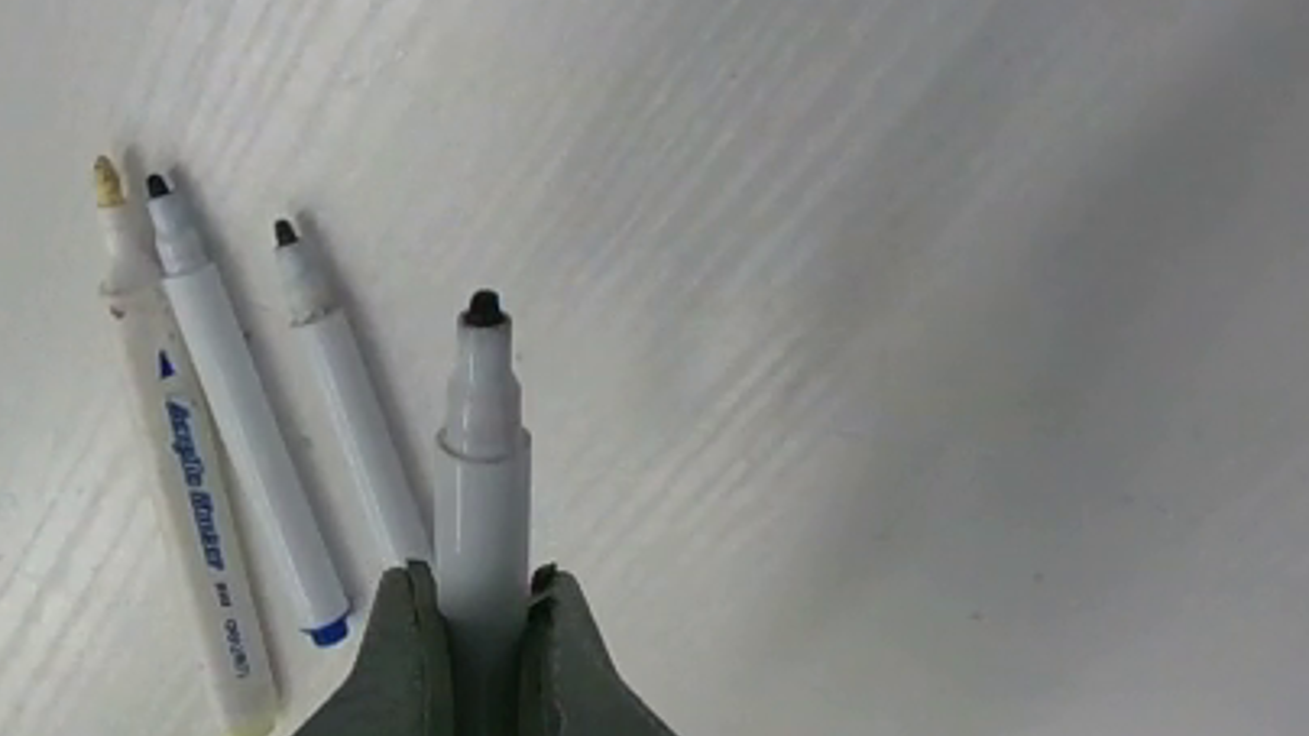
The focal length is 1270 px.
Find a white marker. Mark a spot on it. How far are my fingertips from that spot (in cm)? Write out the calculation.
Where the fingertips would meet: at (496, 588), depth ≈ 14.9 cm
White marker: at (199, 293), depth ≈ 20.3 cm
Ahead = object depth − fingertip depth = 20.3 − 14.9 = 5.4 cm
Right of the fingertips ≈ -4.8 cm
Down from the fingertips ≈ -4.1 cm
Distance = √(ahead² + right² + down²) = √(5.4² + (-4.8)² + (-4.1)²) = 8.3 cm
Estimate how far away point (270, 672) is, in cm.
24.0
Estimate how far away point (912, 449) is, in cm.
18.7
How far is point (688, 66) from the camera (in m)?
0.171
